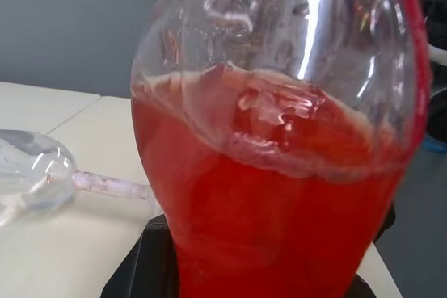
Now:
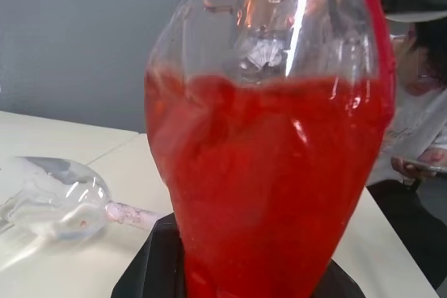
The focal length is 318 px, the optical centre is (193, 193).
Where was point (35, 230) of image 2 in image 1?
[3, 202]
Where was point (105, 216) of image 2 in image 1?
[73, 185]
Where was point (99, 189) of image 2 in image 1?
[65, 159]
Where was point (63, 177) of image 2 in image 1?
[28, 149]
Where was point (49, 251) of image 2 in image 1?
[19, 221]
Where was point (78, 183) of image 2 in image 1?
[43, 154]
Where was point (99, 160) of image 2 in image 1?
[61, 127]
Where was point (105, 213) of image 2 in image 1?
[72, 182]
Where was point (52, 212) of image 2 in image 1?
[19, 184]
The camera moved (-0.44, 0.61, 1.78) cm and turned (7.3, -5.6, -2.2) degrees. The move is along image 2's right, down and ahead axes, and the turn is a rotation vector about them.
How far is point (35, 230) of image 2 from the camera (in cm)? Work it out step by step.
Match in image 1: (3, 202)
Lens distortion: small
With the camera's turn undone = (3, 202) rotated by (-7.3, 5.6, 2.2) degrees = (40, 235)
Parallax in x = 40 − 35 = 5 px, too small to triangulate
Estimated depth ≈ 26.8 cm
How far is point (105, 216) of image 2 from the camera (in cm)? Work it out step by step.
Match in image 1: (73, 185)
Lens distortion: small
With the camera's turn undone = (73, 185) rotated by (-7.3, 5.6, 2.2) degrees = (107, 221)
Parallax in y = 221 − 216 = 5 px, too small to triangulate
Estimated depth ≈ 26.1 cm
